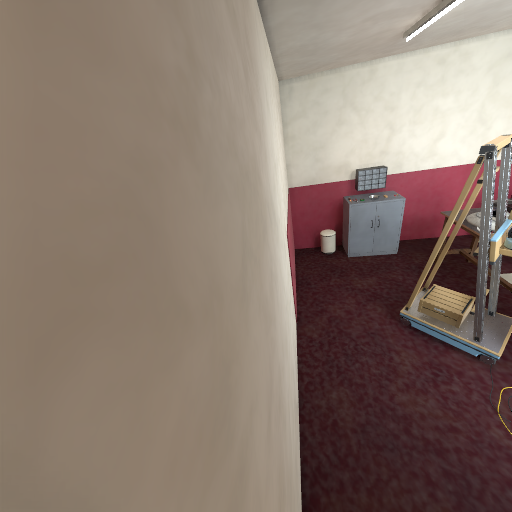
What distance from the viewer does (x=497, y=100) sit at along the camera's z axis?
9.555 ft

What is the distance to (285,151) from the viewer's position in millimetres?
3524

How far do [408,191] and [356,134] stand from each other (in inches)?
48.42

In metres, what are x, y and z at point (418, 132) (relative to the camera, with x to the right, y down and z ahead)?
(2.279, -1.732, 3.185)

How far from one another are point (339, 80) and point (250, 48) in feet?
9.791

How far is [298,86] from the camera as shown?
3.107 meters

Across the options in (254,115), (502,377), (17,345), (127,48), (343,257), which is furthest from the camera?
(343,257)

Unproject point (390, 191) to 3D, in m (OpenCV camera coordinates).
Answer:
(2.107, -1.011, 3.559)

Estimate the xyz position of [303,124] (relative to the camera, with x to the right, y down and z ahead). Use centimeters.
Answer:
(69.4, -192.1, 331.8)

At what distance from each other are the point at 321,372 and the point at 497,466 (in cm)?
115.7

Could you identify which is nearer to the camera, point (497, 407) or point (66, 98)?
point (66, 98)

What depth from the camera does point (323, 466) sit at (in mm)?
1541

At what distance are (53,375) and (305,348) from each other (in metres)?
2.521

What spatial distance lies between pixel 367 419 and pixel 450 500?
0.529 m

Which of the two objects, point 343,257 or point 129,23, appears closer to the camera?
point 129,23

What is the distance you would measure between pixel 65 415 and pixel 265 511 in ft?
1.973

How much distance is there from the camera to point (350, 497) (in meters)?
1.396

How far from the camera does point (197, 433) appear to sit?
225 mm

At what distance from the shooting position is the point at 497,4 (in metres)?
1.764

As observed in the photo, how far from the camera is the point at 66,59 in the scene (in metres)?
0.121

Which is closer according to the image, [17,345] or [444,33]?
[17,345]

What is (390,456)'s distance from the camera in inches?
60.26

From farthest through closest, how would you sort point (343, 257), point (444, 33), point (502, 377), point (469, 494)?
point (343, 257)
point (444, 33)
point (502, 377)
point (469, 494)
